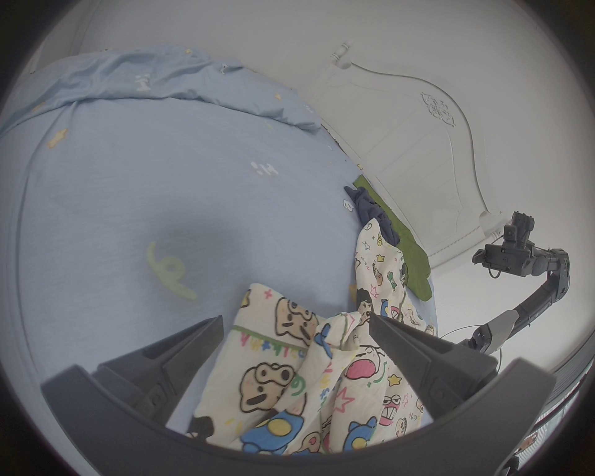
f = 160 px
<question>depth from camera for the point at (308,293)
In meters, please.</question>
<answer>Roughly 0.167 meters.</answer>
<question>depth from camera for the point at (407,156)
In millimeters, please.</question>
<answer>It's 670 millimeters away.</answer>
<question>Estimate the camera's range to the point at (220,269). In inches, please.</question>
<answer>Roughly 4.9 inches.</answer>
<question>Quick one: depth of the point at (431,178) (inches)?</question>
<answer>24.7 inches.</answer>
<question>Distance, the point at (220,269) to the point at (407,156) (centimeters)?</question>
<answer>They're about 94.1 centimeters apart.</answer>
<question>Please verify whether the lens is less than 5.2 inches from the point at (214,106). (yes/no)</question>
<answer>no</answer>
